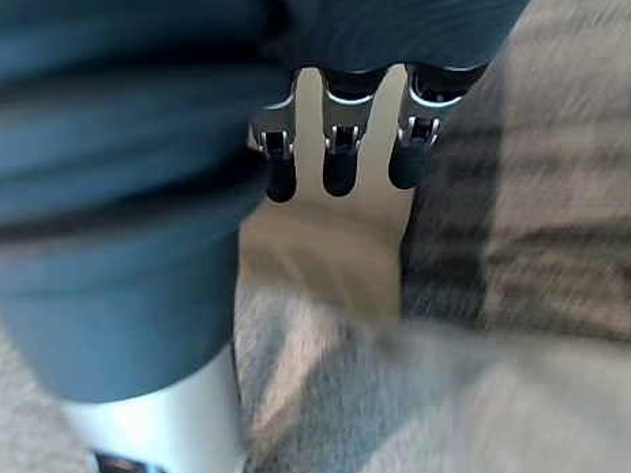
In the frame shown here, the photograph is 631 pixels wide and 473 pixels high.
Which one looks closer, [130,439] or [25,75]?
[25,75]

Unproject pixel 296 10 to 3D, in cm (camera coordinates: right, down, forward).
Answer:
(-0.3, -3.3, 6.0)

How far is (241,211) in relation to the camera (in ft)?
0.197

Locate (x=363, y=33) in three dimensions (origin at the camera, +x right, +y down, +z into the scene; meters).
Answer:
(0.009, -0.039, 0.078)

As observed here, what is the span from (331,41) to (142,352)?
0.064 m

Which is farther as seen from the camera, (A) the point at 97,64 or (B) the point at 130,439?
(B) the point at 130,439

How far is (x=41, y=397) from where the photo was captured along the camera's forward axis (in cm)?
12.2

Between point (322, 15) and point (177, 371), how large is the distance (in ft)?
0.209

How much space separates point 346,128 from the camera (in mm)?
154

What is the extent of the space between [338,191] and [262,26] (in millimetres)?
133

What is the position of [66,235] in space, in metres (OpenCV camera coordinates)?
(-0.030, 0.000, 0.049)

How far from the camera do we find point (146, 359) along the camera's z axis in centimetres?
5.9

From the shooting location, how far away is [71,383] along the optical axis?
0.059 meters

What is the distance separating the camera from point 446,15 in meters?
0.077

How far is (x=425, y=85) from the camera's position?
117 millimetres

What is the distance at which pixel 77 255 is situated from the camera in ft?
0.160

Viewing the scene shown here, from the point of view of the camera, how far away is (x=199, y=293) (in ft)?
0.197

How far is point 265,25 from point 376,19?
2.8cm

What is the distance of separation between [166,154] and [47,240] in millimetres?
17
